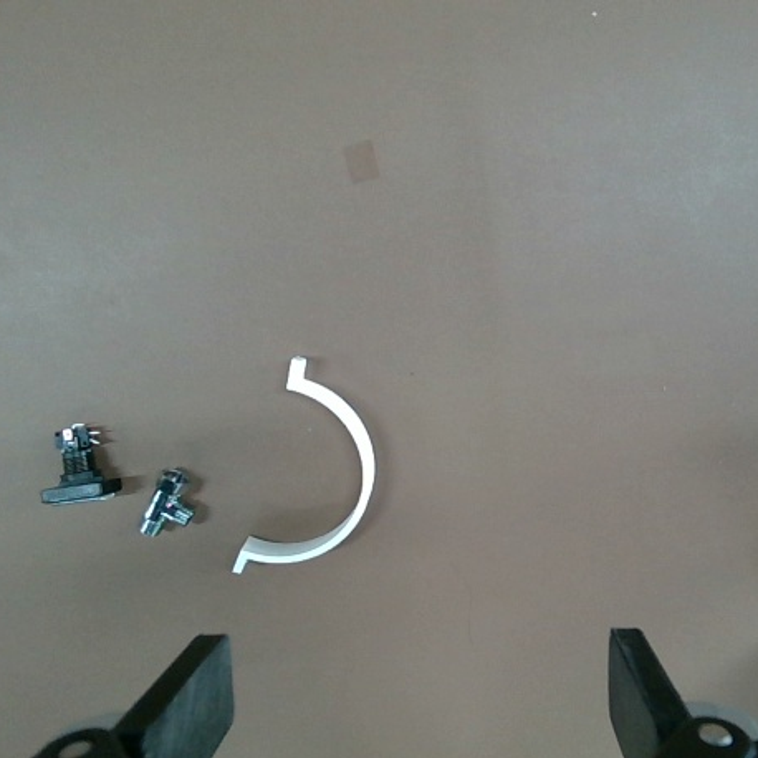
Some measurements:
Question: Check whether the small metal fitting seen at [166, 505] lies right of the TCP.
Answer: no

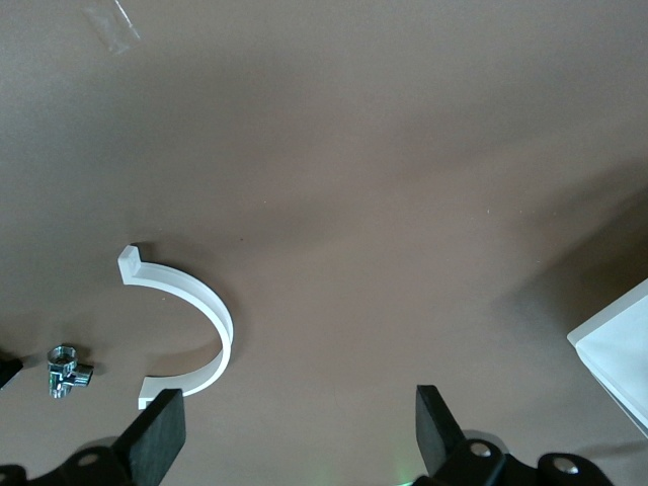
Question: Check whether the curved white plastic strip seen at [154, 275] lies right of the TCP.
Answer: no

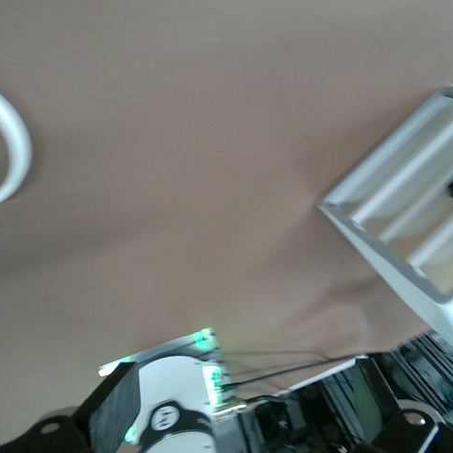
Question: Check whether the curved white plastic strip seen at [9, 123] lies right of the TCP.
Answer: no

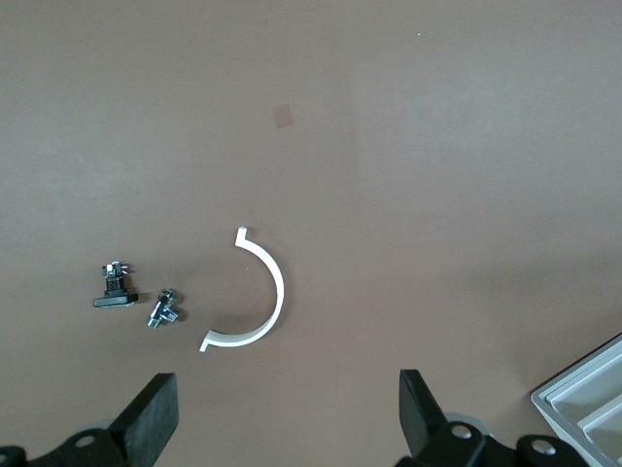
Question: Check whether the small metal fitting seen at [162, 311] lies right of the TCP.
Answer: no

